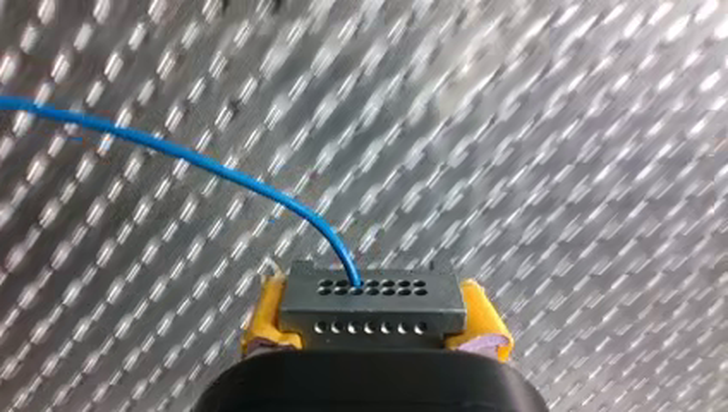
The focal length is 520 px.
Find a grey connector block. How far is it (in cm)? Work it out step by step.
Location: (395, 313)
Edges: (280, 304), (462, 304)
Apparent size = 462 − 280 = 182 px
Physical size ≈ 4.5 cm
Depth = focal length × physical size / apparent size = 520 × 4.5 / 182 = 12.9 cm
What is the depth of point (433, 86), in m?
0.216
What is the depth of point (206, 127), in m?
0.216
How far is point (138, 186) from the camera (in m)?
0.225
